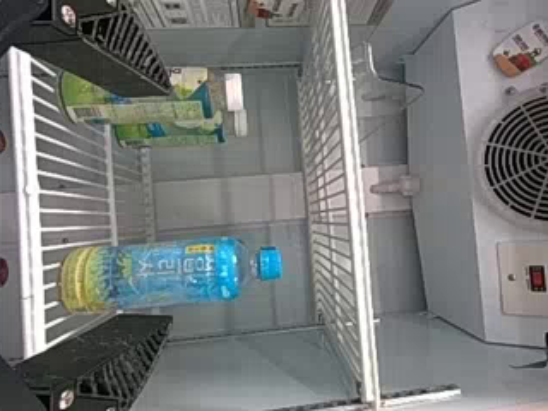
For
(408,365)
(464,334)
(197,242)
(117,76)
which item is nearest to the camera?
(117,76)

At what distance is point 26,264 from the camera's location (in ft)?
1.089

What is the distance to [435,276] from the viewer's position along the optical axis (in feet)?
1.988

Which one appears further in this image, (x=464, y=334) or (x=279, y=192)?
(x=279, y=192)

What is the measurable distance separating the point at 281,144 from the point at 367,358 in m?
0.443

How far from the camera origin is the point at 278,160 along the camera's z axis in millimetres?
690

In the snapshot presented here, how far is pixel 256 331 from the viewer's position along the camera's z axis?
2.246ft

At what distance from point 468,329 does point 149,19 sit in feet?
2.020

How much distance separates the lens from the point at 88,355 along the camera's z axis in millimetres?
143

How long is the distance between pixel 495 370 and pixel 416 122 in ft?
1.332

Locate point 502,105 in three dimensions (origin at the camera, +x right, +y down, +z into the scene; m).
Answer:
(0.301, -0.133, 0.461)

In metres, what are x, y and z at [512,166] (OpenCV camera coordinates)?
(0.300, -0.049, 0.439)

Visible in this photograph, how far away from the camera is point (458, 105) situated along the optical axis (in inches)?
19.46

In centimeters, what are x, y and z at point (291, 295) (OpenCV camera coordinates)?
(3.5, 16.9, 70.0)

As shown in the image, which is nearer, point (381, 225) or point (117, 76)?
point (117, 76)

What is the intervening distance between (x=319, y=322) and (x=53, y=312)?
1.552ft

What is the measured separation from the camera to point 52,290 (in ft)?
2.286

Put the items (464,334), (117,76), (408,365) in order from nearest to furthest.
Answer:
(117,76) < (408,365) < (464,334)

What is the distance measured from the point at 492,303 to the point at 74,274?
49.3 centimetres

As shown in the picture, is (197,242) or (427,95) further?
(427,95)

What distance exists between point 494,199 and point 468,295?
0.150 m

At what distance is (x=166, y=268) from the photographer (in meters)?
0.367

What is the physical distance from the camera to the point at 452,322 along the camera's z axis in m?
0.565
